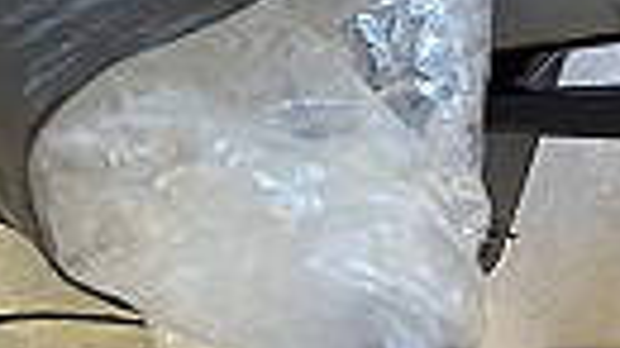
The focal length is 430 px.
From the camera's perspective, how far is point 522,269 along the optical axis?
1005 millimetres

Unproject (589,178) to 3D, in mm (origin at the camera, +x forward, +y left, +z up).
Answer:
(1050, -677, -11)

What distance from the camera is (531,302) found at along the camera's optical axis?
1.02 metres

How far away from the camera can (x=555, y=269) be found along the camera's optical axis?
1.04 meters

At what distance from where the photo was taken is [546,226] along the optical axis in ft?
3.33

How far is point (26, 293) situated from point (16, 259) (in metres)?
0.05

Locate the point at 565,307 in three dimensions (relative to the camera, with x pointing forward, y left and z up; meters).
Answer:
(1.064, -0.623, -0.326)

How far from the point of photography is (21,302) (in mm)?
610

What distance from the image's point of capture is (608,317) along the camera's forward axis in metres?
1.12

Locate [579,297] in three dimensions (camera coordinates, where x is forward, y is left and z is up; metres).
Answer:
(1.077, -0.666, -0.307)

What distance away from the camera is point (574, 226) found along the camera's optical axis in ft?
3.43

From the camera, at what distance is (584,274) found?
107.3cm

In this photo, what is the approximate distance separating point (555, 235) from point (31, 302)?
1059 millimetres

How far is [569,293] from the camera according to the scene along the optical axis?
1.06 meters
